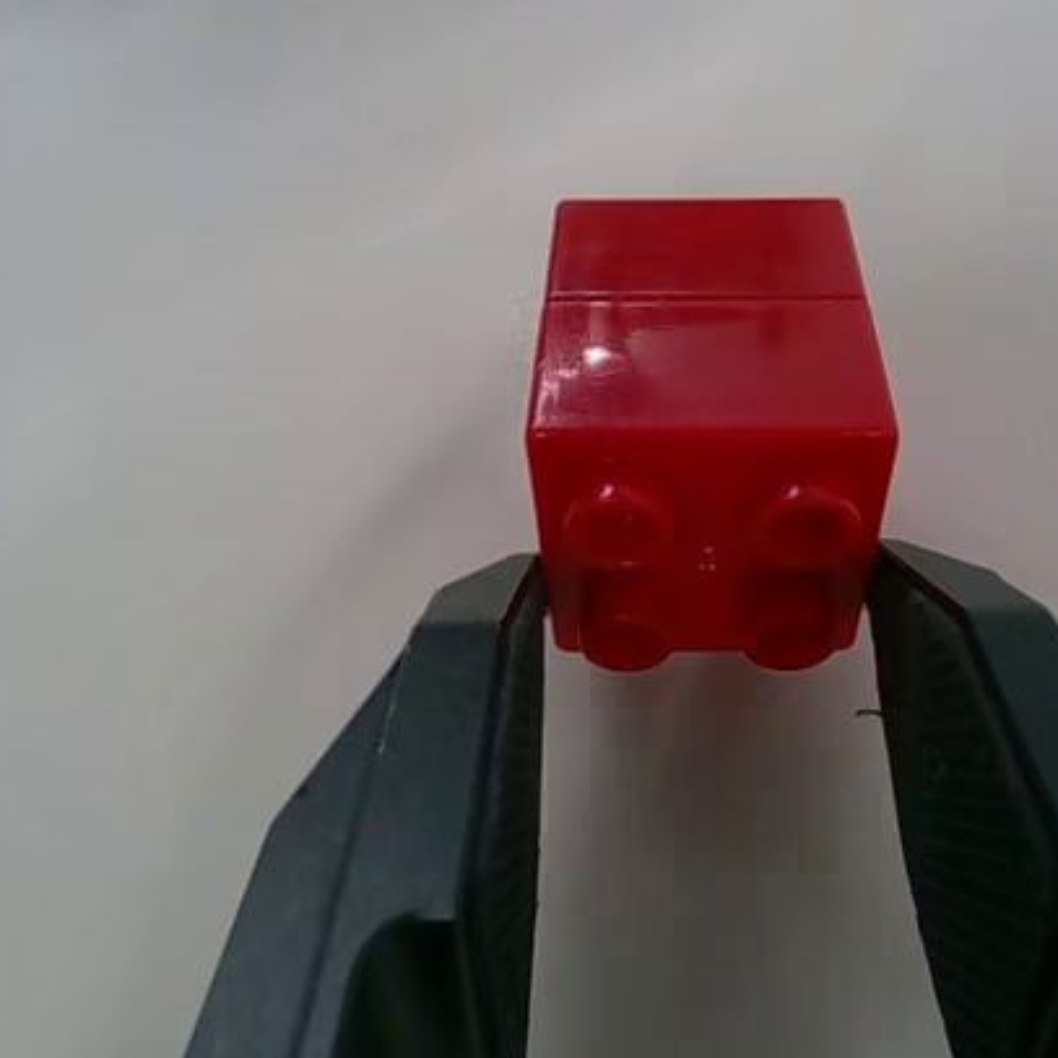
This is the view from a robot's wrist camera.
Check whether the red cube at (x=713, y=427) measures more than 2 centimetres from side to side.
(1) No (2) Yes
2

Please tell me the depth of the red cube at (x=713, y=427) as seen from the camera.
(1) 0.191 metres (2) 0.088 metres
2

